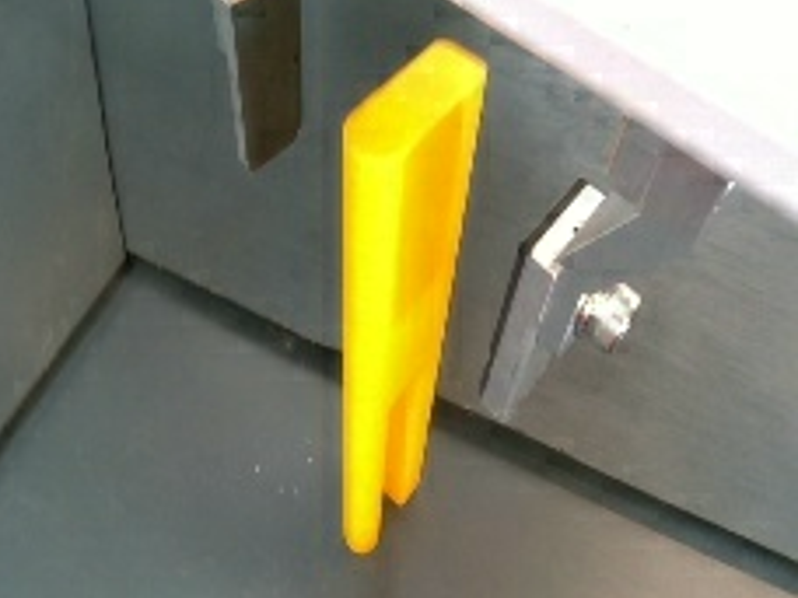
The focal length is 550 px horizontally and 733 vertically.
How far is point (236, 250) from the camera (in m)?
0.279
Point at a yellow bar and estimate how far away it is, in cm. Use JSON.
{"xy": [411, 145], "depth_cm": 11.3}
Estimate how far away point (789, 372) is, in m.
0.211
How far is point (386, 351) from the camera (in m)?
0.149
